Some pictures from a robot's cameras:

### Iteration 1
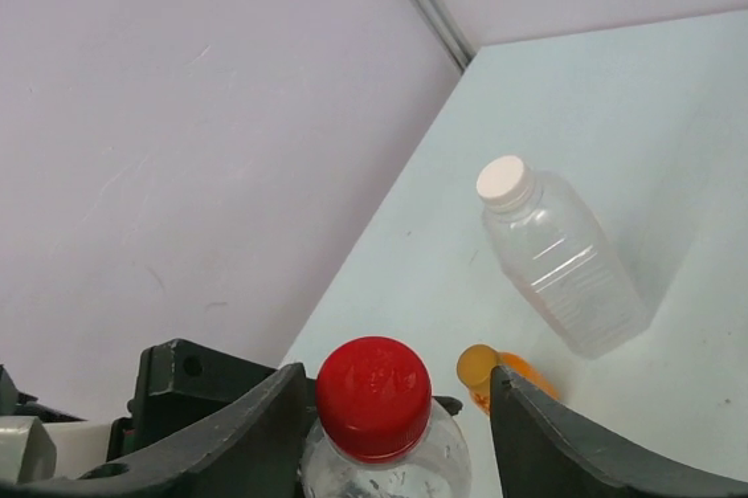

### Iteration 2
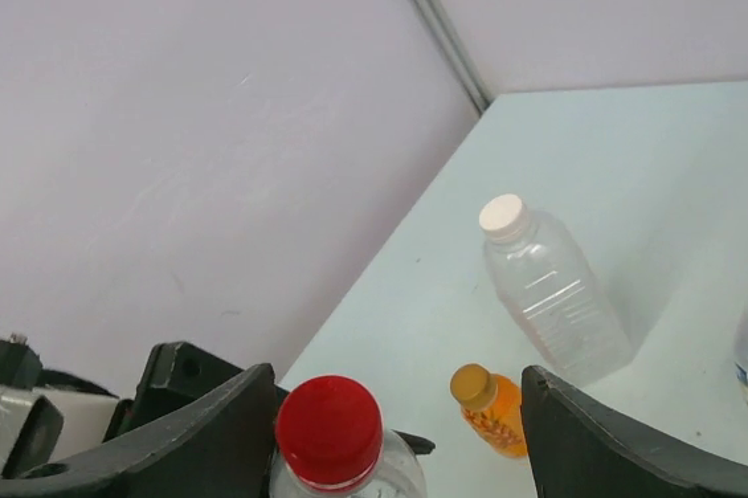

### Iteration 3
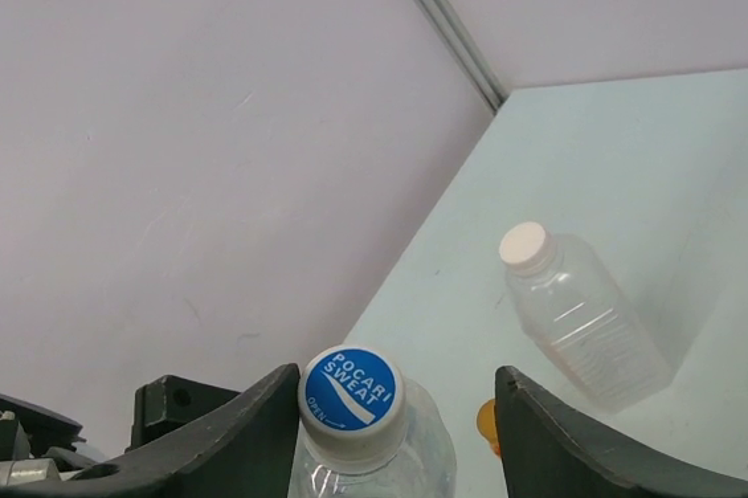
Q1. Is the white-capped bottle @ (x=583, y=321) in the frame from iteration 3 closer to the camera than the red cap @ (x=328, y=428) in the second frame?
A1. no

